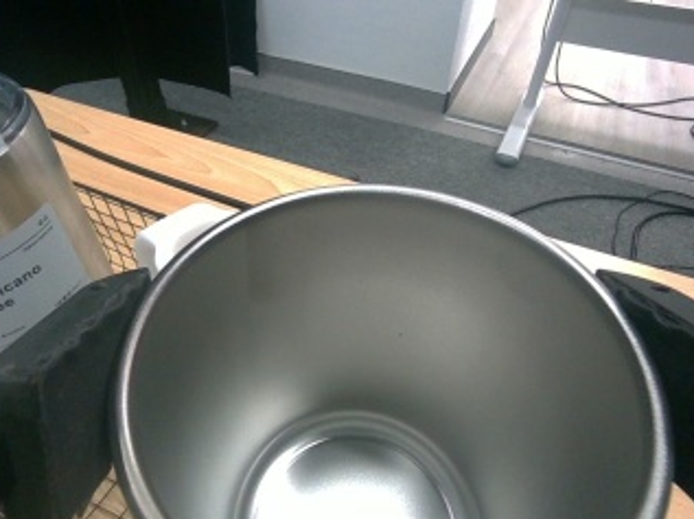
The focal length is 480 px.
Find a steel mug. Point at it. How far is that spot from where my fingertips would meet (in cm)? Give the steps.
Where the fingertips would meet: at (364, 298), depth ~ 11.2 cm
Steel mug: at (390, 362), depth ~ 11.1 cm
Ahead = object depth - fingertip depth = 11.1 - 11.2 = -0.1 cm
Right of the fingertips ~ 0.6 cm
Down from the fingertips ~ 1.5 cm
Distance = sqrt(ahead**2 + right**2 + down**2) = sqrt((-0.1)**2 + 0.6**2 + 1.5**2) = 1.6 cm
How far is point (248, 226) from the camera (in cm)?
8.9
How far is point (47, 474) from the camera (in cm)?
6.0
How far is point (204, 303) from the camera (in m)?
0.088
